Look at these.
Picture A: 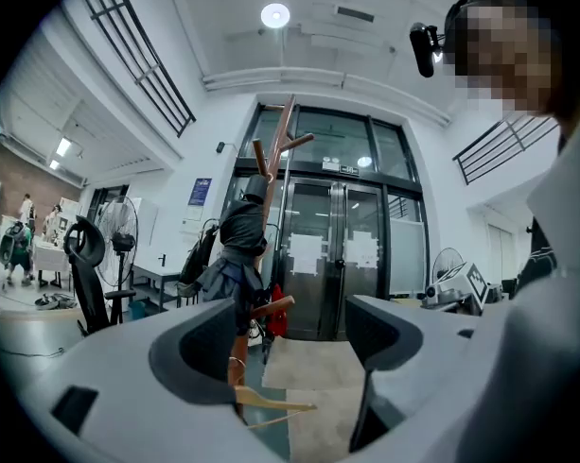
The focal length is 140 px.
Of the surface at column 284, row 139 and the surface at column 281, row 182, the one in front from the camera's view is the surface at column 284, row 139.
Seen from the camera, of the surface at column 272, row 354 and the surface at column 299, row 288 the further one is the surface at column 299, row 288.
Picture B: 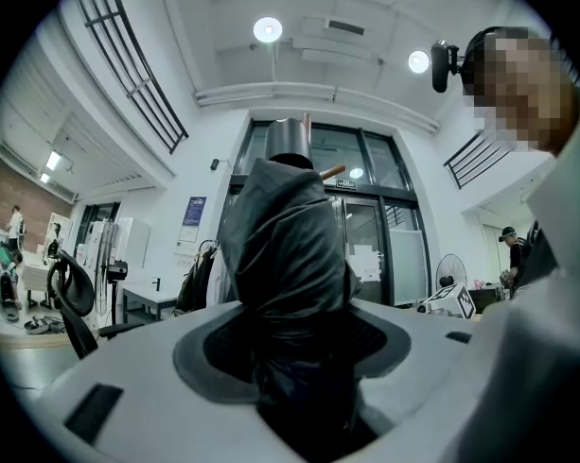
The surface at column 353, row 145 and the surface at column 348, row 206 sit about 5 feet from each other.
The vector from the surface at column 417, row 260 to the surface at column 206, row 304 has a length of 10 feet.
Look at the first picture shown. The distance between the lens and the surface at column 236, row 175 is 7 feet.
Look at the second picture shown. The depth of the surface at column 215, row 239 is 6 feet.
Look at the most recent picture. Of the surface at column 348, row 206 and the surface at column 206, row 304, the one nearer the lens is the surface at column 206, row 304.
